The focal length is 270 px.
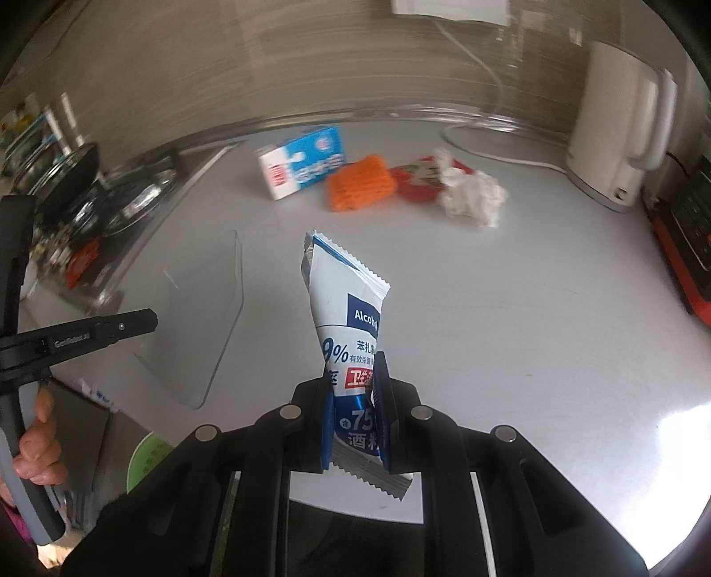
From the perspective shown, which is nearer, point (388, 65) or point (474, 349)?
point (474, 349)

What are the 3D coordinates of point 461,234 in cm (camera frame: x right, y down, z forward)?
(10.3, -5.6, 24.8)

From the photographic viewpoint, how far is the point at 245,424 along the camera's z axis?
0.163 metres

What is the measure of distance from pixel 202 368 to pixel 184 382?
2.2 centimetres

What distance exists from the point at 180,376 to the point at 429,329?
20.5cm

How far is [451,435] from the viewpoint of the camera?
0.214 ft

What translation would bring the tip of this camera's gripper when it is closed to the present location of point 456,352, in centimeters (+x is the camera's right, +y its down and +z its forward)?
(7.0, 0.6, 5.0)

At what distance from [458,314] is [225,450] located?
0.178 metres

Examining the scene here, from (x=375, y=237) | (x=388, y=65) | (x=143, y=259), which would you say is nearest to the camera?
(x=375, y=237)

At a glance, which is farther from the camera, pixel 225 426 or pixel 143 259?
pixel 143 259

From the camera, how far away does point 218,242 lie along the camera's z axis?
0.284m

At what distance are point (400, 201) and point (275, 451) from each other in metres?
0.275

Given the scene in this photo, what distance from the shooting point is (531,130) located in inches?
15.28

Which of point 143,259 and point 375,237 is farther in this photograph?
point 143,259

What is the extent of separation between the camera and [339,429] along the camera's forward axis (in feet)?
0.311

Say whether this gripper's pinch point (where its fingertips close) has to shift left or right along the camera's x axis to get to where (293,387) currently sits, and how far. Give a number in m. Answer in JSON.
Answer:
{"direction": "left", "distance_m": 0.043}

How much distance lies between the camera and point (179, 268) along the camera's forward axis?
267 mm

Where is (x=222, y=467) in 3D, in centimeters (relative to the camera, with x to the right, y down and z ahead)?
(-3.8, 5.1, 6.0)

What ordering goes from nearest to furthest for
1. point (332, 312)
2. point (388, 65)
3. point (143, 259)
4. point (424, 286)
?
point (332, 312)
point (424, 286)
point (143, 259)
point (388, 65)

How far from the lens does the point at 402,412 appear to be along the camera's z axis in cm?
7.9

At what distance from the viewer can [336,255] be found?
0.377 ft

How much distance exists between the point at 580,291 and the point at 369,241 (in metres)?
0.212

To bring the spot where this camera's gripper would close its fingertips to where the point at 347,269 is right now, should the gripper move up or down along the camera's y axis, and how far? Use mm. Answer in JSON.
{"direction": "up", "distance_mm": 46}

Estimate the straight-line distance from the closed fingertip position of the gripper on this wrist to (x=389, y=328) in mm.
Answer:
73

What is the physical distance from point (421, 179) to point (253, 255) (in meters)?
0.210

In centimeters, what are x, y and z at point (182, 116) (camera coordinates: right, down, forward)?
(-44.4, -45.3, 49.0)

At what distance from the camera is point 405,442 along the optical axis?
0.071 m
